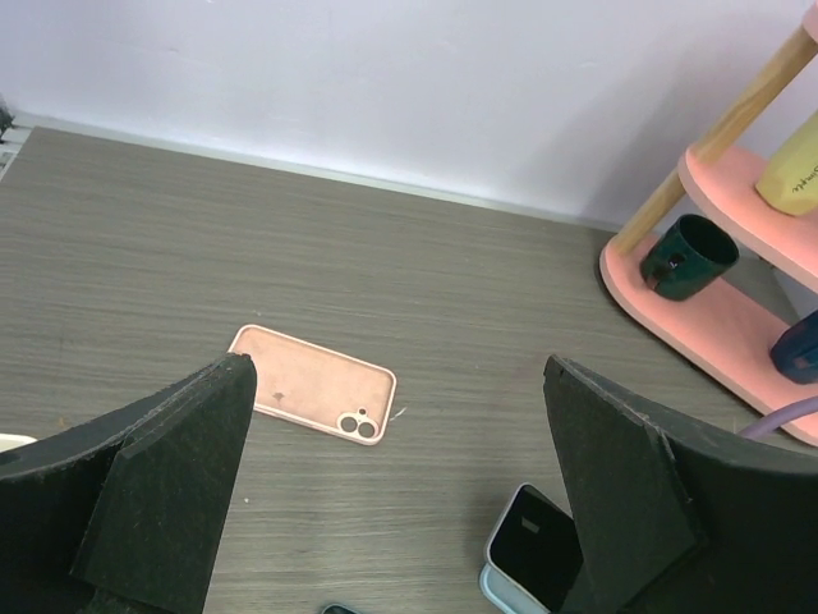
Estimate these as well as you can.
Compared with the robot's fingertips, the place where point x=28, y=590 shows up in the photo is lower.
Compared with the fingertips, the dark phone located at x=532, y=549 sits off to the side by 10.9 cm right.
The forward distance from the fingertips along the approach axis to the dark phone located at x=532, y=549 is 3.4 cm.
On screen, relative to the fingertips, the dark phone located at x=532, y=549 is lower.
